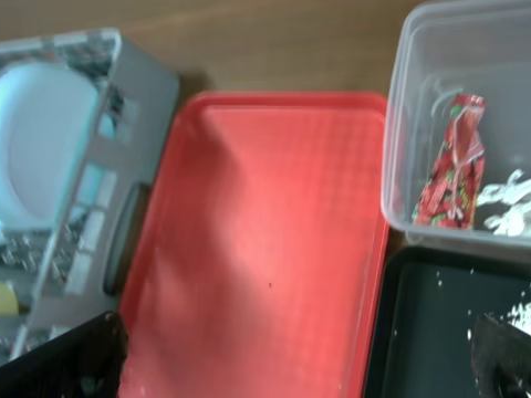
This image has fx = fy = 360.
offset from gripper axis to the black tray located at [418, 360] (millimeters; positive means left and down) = -104, 187
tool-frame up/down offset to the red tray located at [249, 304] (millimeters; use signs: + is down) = 192
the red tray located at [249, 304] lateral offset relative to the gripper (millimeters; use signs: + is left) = 54
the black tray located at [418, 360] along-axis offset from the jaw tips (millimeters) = 153
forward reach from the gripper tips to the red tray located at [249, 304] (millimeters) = 230
